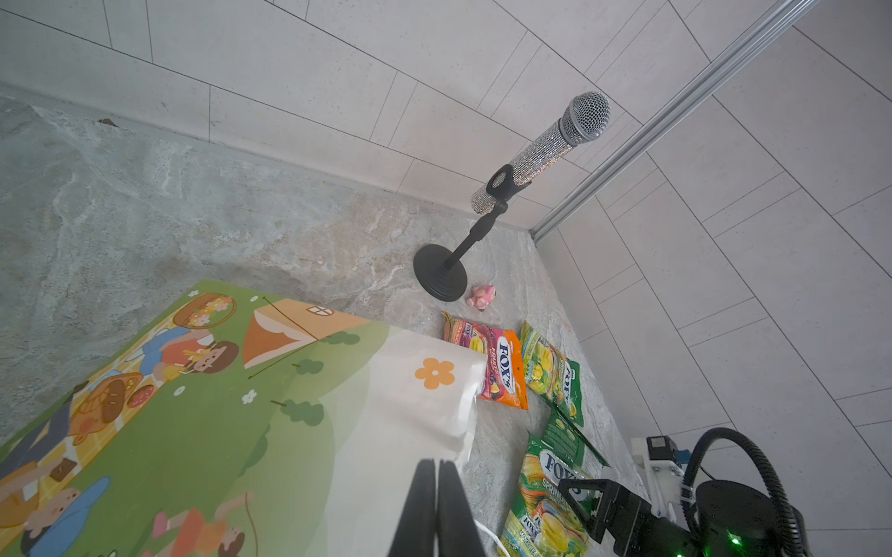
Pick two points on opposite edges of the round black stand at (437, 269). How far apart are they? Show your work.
True span ≈ 11.3 cm
Opposite edges: (420, 249), (460, 296)
Apparent span = √((460 − 420)² + (296 − 249)²) = 62 px
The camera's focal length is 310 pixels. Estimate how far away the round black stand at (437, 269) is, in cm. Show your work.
Distance from the camera = focal length × true span / apparent span = 310 × 11.3 / 62 = 56.5 cm
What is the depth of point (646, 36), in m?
0.523
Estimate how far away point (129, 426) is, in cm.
17.4
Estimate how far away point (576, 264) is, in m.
0.831
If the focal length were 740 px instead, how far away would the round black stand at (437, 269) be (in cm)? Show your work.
Distance from the camera = focal length × true span / apparent span = 740 × 11.3 / 62 = 134.9 cm
